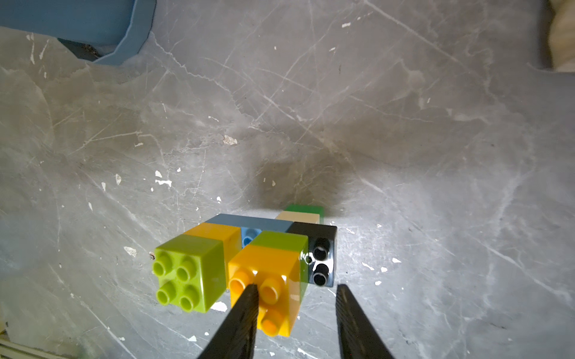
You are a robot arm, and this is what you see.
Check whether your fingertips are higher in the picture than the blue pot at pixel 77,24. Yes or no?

No

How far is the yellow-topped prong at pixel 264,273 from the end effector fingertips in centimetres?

1.9 cm

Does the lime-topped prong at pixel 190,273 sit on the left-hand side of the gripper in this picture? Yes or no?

Yes

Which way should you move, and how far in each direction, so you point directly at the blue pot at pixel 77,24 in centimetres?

Left by 17.9 cm / up by 12.0 cm

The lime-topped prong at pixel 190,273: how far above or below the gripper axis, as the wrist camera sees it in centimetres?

Up by 0.3 cm

